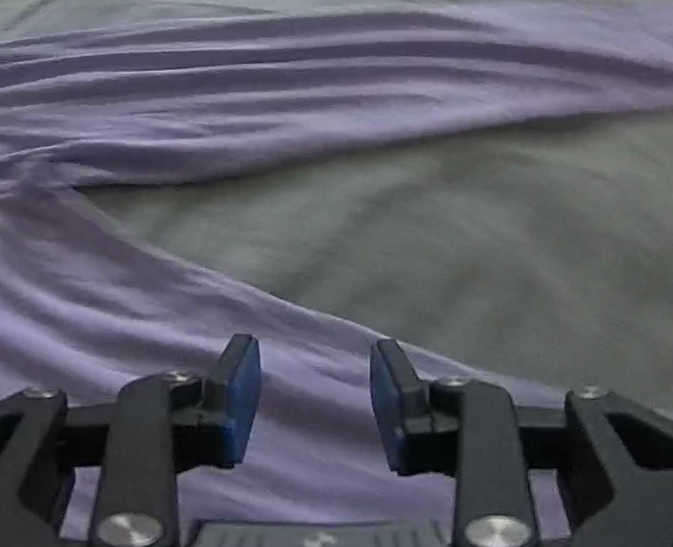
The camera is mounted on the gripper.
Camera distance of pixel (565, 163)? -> 25.3 centimetres
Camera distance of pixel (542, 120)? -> 27.2 centimetres
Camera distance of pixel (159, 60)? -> 31.8 centimetres
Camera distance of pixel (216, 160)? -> 26.0 centimetres
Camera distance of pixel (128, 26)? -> 35.1 centimetres
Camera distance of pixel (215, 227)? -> 24.2 centimetres
